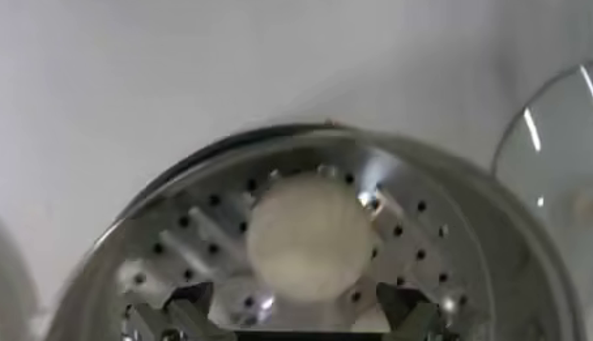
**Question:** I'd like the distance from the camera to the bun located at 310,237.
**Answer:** Looking through the camera, the bun located at 310,237 is about 23.2 centimeters away.

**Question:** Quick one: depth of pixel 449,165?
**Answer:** As far as I can tell, pixel 449,165 is 21.1 centimeters from the camera.

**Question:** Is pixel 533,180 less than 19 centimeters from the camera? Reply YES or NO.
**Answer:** NO

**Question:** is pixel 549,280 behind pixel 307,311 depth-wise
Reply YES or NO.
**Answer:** NO

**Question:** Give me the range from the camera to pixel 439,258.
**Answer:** From the viewpoint of this photo, pixel 439,258 is 29.6 centimeters away.

